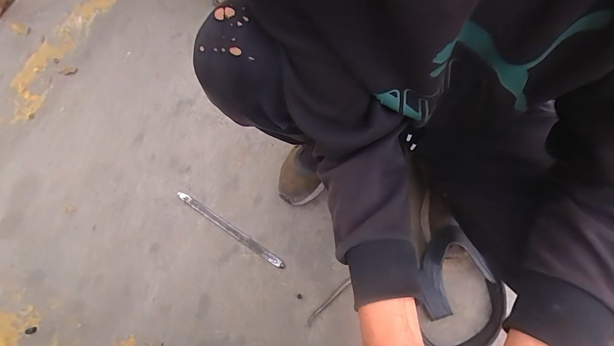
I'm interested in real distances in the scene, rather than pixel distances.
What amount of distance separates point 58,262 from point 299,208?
0.521 m

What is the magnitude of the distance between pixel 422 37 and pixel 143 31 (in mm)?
867

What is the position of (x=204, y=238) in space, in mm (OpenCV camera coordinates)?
(-230, 148, 704)

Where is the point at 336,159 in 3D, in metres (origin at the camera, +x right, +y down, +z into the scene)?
(0.034, -0.015, 0.367)

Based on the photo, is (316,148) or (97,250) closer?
(316,148)

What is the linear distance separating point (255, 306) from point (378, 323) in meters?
0.435

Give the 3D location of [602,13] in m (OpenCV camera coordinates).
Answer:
(0.194, -0.105, 0.207)

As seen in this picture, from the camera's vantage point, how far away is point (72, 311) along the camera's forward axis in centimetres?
63.8

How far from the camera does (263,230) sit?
70.7 cm

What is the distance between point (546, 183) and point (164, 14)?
0.966 metres

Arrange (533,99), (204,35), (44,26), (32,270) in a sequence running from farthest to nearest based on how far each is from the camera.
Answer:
(44,26), (32,270), (204,35), (533,99)

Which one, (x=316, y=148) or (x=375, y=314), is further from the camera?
(x=316, y=148)

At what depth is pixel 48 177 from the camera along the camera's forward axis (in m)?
0.730

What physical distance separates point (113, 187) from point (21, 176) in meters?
0.206

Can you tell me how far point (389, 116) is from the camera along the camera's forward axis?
350 millimetres

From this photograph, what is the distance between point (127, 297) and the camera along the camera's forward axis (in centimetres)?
65.1

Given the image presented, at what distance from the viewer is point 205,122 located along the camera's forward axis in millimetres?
777

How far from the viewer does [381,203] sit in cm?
33.7

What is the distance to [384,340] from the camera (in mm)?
274

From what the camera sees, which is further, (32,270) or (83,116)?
(83,116)

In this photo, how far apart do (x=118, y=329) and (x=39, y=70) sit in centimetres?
68.3

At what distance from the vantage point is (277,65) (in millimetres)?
314

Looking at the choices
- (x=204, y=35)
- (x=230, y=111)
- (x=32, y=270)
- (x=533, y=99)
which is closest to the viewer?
(x=533, y=99)
